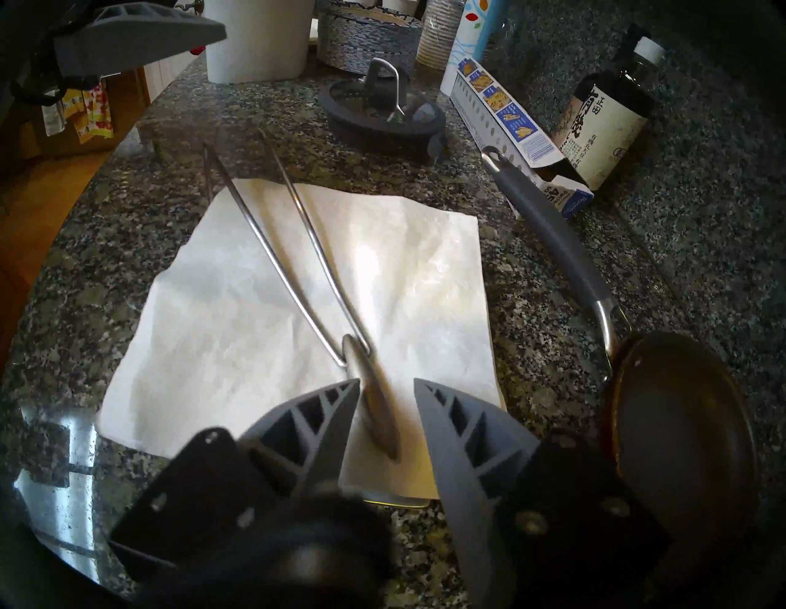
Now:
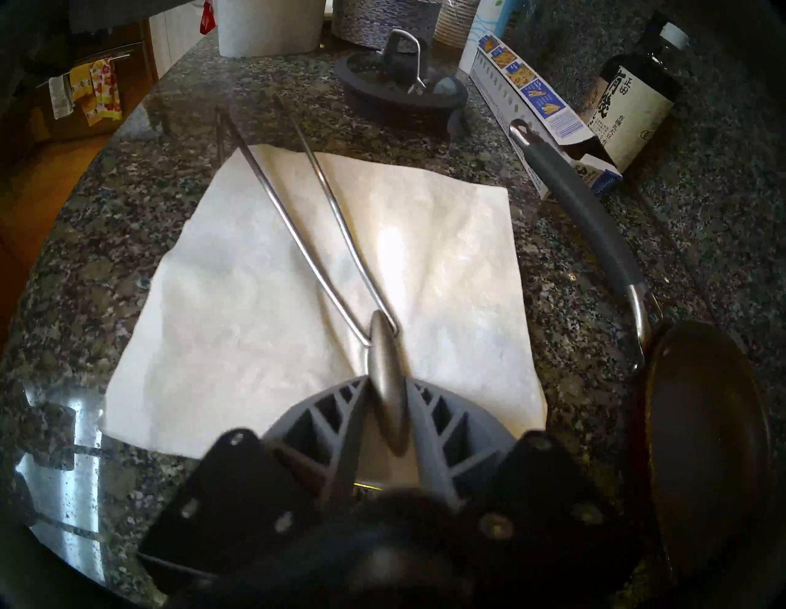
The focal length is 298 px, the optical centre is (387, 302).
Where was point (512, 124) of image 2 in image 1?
[484, 151]
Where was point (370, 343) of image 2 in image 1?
[345, 363]
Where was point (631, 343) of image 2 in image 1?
[602, 356]
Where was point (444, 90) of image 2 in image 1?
[423, 116]
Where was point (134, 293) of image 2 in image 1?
[128, 318]
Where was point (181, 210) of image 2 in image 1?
[172, 237]
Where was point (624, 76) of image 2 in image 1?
[597, 96]
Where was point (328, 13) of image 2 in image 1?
[313, 37]
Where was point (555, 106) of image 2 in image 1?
[528, 129]
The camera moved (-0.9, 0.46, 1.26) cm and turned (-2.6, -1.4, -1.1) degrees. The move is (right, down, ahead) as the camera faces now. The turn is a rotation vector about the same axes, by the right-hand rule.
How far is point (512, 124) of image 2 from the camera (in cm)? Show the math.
Same point in image 1: (484, 151)
Lens distortion: too large to triangulate
Depth by eye ~ 21.0 cm
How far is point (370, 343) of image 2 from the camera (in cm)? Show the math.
Same point in image 1: (345, 363)
Lens distortion: small
With the camera's turn undone = (345, 363) rotated by (2.6, 1.4, 1.1) degrees = (352, 348)
Disparity in x = 352 - 370 = -18 px
Pixels from centre = 352 - 387 = -35 px
Depth = (focal length * move right - pixels from centre * move ahead) / disparity = (298 * (-0.9) - (-35) * 1.26) / (-18) = (-268.2 - (-44.1)) / (-18) = -224.1 / (-18) = 12.4 cm
